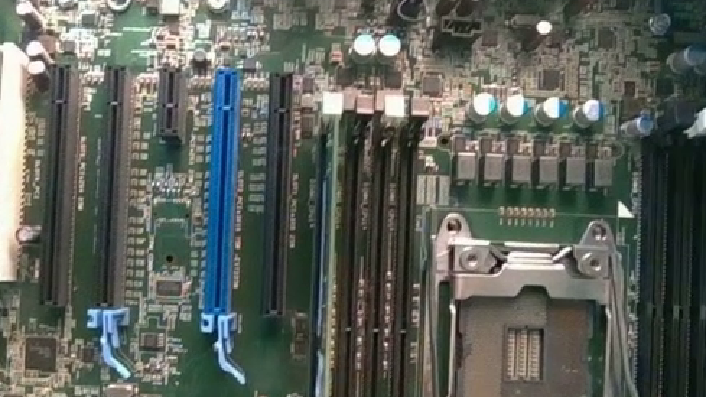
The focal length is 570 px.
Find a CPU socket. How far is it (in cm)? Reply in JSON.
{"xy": [524, 350], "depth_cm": 21.5}
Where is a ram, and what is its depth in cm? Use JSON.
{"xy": [319, 306], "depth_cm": 20.2}
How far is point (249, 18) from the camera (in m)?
0.219
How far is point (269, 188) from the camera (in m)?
0.211
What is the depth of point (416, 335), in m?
0.215
